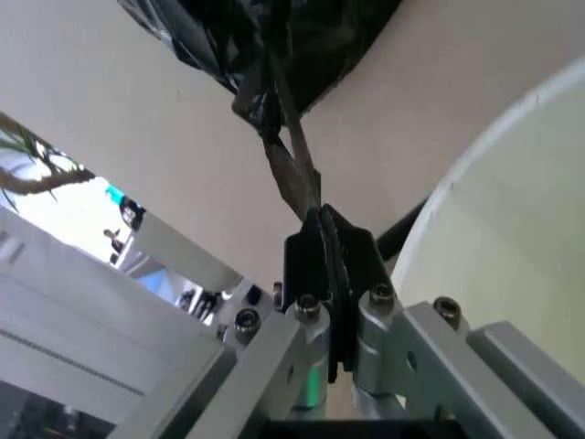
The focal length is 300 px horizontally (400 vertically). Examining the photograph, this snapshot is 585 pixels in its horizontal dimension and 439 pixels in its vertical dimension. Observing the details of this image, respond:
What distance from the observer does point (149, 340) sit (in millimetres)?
1184

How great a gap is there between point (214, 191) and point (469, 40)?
478 mm

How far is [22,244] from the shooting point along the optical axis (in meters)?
1.028

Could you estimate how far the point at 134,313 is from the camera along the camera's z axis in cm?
118.2

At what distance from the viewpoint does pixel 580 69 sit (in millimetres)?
170

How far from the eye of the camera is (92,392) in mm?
1131

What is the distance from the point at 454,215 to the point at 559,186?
2.64 inches

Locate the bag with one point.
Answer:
(274, 54)

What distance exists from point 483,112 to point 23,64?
767mm

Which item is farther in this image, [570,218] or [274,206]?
[274,206]

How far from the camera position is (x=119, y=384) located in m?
1.083

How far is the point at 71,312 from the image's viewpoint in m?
1.064

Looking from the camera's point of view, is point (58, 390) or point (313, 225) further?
point (58, 390)

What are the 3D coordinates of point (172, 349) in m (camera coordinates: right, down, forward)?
(-0.483, 0.393, 1.218)

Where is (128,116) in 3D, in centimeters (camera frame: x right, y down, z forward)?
(-30.0, -14.8, 54.8)

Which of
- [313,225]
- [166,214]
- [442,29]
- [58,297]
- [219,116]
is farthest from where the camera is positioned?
[58,297]

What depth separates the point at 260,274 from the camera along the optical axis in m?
0.757

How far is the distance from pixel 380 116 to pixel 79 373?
1.195 meters
